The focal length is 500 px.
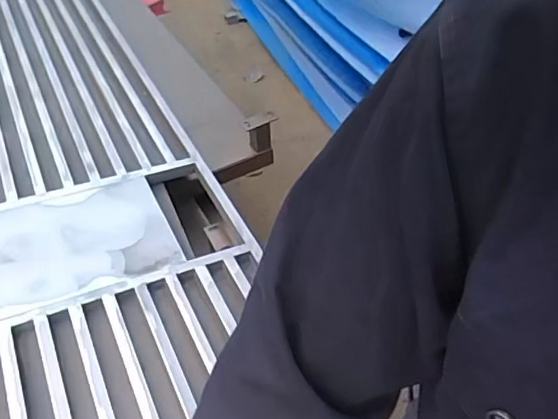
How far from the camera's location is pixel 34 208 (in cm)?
93.2

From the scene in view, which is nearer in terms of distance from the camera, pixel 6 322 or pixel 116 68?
pixel 6 322

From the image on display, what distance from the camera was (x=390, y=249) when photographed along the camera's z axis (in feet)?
0.95

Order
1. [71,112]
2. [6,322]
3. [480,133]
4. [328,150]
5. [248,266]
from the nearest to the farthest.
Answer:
[480,133], [328,150], [6,322], [248,266], [71,112]

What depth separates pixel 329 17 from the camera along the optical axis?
2095 mm

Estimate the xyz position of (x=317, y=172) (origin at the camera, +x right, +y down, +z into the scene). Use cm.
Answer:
(2.4, -2.3, 33.5)

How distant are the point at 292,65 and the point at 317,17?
16.97 inches

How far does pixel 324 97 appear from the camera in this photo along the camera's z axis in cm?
242.0

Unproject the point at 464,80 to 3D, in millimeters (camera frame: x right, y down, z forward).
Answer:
(78, -54, 226)

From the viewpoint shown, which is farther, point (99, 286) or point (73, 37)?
point (73, 37)

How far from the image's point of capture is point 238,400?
38.6 cm

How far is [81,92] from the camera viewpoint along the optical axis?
4.118ft

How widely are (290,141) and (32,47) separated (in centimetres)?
113.9

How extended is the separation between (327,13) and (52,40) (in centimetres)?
110.8

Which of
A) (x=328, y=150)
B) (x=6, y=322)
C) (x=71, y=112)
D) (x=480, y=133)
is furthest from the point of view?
(x=71, y=112)

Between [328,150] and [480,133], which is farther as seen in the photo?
[328,150]

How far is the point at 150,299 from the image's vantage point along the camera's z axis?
2.706ft

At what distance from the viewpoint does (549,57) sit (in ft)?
0.69

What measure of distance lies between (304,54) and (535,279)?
2.35m

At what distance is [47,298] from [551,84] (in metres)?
0.78

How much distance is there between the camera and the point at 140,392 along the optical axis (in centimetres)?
71.7

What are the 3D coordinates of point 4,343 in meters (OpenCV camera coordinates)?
(-0.429, 0.210, 0.738)

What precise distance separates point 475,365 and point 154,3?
85.65 inches
